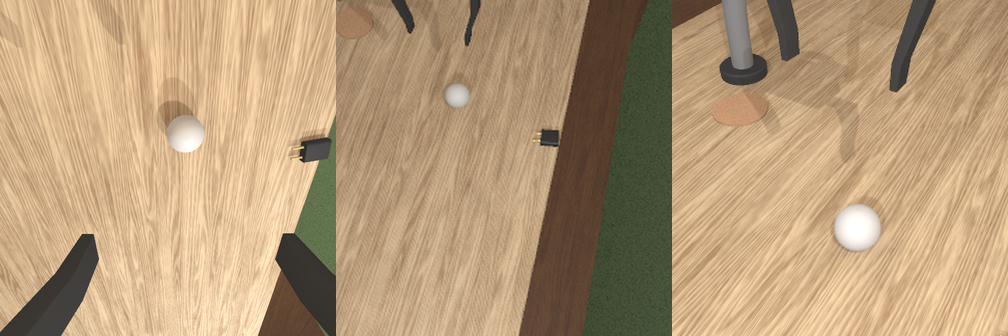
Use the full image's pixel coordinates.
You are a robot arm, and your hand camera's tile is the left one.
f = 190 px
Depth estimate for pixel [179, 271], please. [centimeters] ~48.9 centimeters
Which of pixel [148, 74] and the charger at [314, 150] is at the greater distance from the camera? The charger at [314, 150]
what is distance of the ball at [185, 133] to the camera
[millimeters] ~268 millimeters
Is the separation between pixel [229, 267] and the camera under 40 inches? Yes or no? Yes
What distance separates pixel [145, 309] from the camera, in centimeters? ~56.4 centimeters
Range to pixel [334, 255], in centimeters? ~64.6 centimeters
